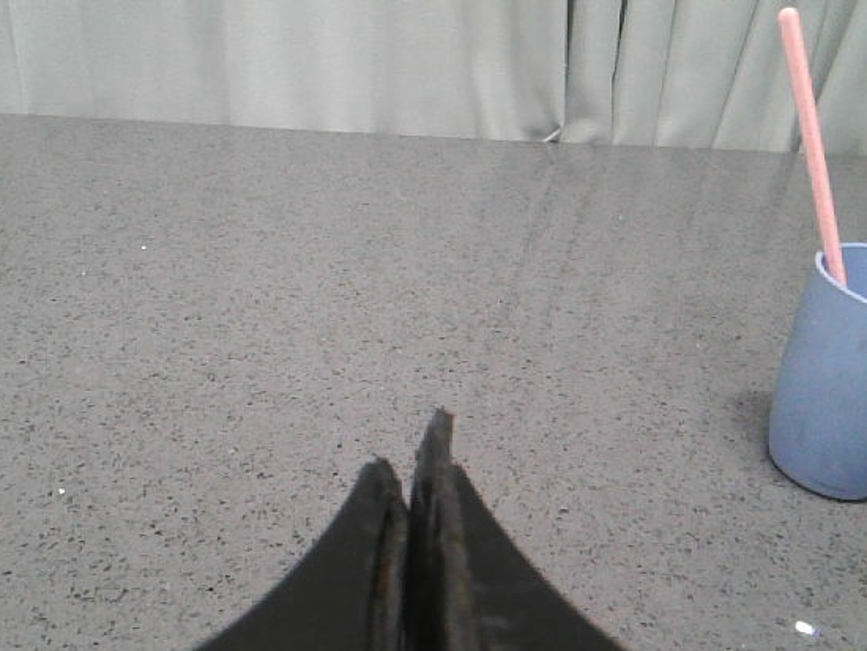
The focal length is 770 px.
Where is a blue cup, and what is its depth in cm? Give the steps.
Location: (848, 402)
Edge pixels: (846, 245), (846, 498)
Apparent span = 498 - 245 = 253 px
Actual span ≈ 11.9 cm
Depth = focal length * actual span / apparent span = 770 * 11.9 / 253 = 36.2 cm
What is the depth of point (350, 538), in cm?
9.0
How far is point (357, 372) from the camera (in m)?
0.423
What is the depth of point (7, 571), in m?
0.292
